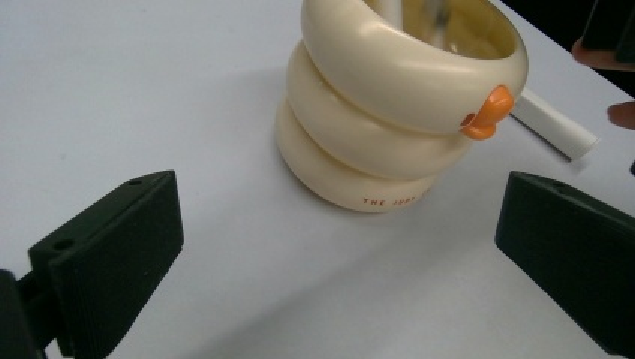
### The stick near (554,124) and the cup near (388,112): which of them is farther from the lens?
The stick.

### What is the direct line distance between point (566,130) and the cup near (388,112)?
About 22.9cm.

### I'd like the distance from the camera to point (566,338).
About 17.4cm.

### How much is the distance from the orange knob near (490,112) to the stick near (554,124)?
About 20.3cm.

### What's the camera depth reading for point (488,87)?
About 11.5cm.

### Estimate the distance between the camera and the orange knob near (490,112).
About 11.8cm.

